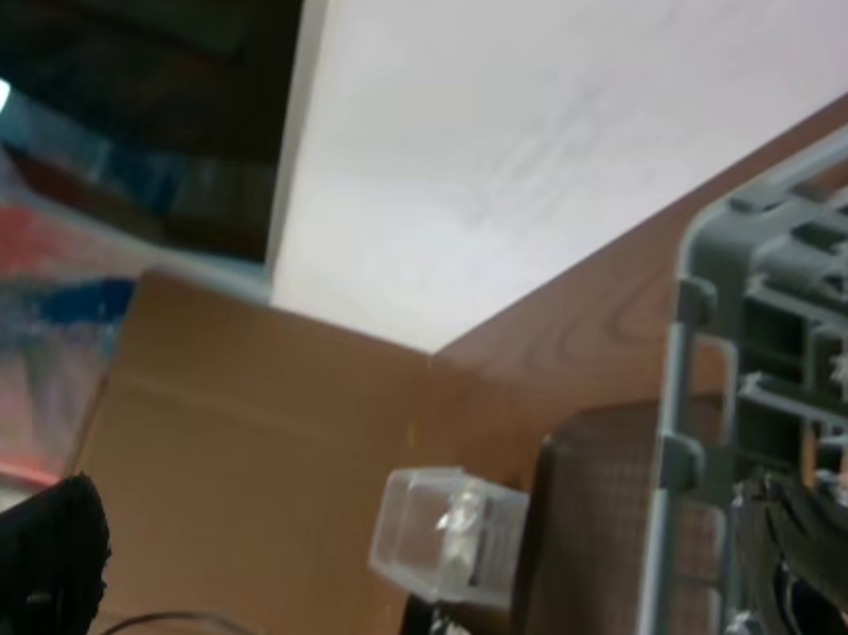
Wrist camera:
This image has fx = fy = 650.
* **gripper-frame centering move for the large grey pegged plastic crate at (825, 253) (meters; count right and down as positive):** 0.236, 0.059
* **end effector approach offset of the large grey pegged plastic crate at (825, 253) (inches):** 10.6
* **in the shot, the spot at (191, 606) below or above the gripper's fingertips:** below
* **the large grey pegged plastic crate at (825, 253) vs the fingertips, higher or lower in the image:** higher
